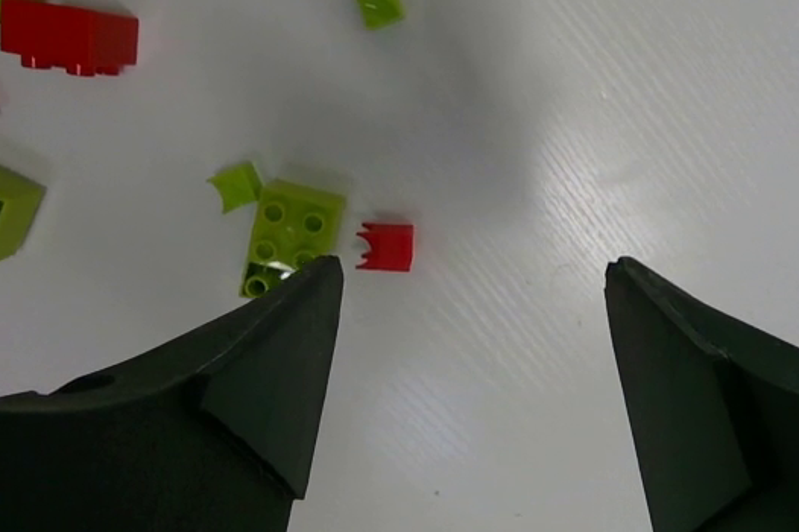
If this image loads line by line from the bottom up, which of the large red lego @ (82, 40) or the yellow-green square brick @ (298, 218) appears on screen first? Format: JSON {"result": "the yellow-green square brick"}
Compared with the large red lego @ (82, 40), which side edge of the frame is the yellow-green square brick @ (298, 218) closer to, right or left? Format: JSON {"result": "right"}
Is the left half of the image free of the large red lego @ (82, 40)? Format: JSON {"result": "no"}
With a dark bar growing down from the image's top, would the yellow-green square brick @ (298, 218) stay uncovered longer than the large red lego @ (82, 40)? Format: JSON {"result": "yes"}
